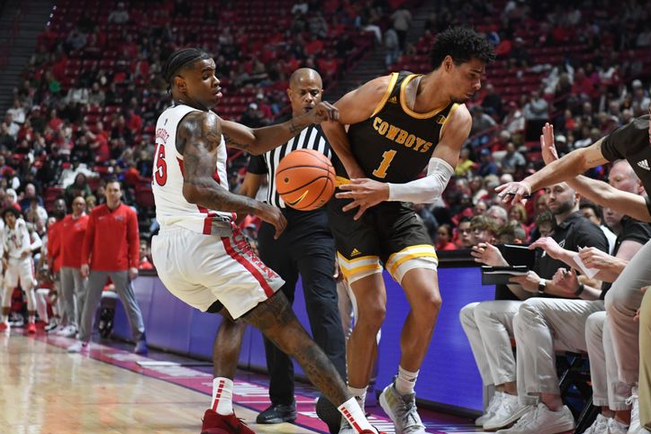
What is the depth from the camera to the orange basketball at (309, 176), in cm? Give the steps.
Opposite edges: (305, 148), (305, 211)
Physical size across the view ≈ 31.0 cm
Size in the image = 211 − 148 = 63 px
Focal length ≈ 890 px
Distance = focal length × physical size / size in the image = 890 × 31.0 / 63 = 437.9 cm
